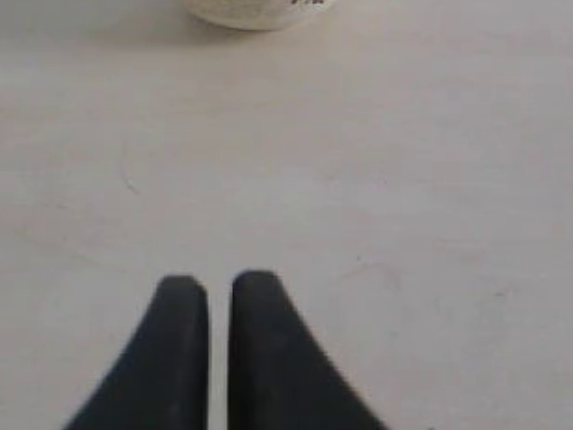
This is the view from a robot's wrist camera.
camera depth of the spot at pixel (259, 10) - 0.436m
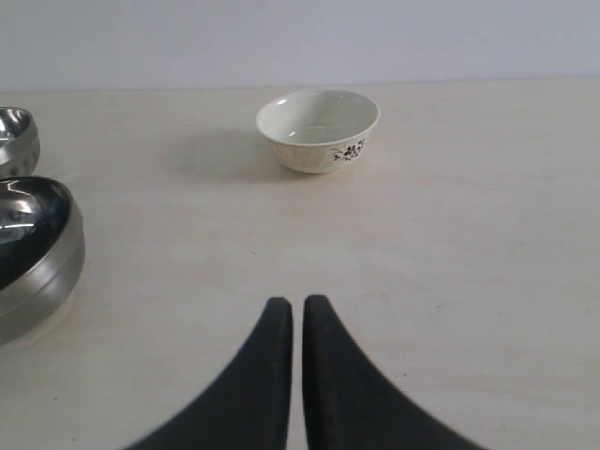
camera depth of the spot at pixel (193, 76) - 0.689m
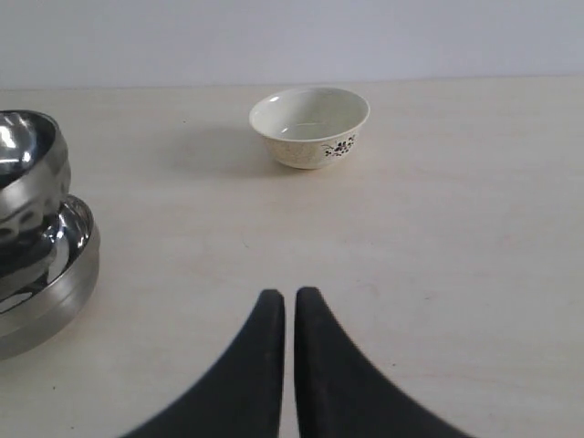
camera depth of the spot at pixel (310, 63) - 0.653m
